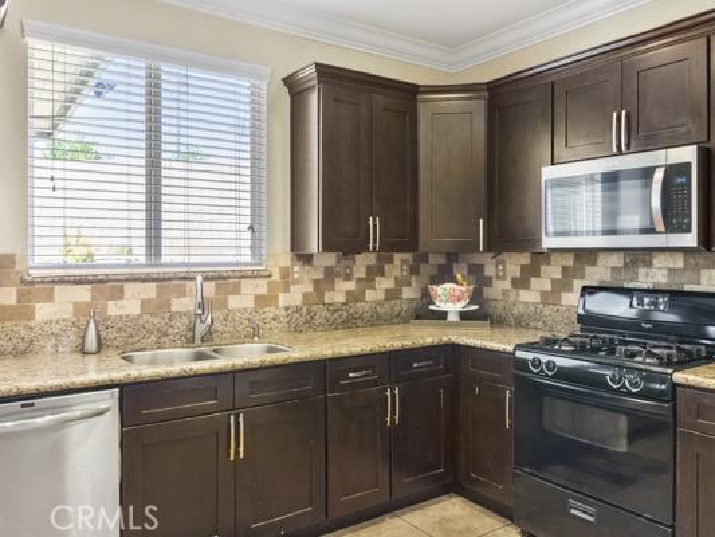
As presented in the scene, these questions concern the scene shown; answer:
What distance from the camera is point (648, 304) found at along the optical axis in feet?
9.42

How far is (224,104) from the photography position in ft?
10.4

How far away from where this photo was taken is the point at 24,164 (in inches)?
103

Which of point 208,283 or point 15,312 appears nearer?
point 15,312

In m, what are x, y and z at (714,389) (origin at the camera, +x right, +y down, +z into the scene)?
(1.28, 0.43, 2.07)

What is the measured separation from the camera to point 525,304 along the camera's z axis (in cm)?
357

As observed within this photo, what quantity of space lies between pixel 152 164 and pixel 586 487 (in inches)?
101

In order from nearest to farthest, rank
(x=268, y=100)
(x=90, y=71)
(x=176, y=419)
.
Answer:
1. (x=176, y=419)
2. (x=90, y=71)
3. (x=268, y=100)

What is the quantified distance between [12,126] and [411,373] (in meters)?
2.20

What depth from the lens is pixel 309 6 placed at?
10.6 feet

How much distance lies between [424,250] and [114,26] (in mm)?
2028

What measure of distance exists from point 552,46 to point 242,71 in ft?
6.01

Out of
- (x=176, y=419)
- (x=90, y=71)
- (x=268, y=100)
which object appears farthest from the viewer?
(x=268, y=100)

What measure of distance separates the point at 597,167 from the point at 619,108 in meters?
0.29

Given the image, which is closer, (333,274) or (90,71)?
(90,71)

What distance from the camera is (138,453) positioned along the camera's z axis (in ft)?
7.35

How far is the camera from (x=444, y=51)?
3.93 meters

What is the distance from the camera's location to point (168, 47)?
2.94 metres

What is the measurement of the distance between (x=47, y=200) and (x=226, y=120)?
999 millimetres

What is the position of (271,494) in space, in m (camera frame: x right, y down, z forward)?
(-0.38, 1.00, 2.57)

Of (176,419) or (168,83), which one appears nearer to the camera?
(176,419)

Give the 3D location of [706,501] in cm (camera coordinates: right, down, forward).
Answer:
(126, 84, 209)

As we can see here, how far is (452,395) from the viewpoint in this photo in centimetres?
318
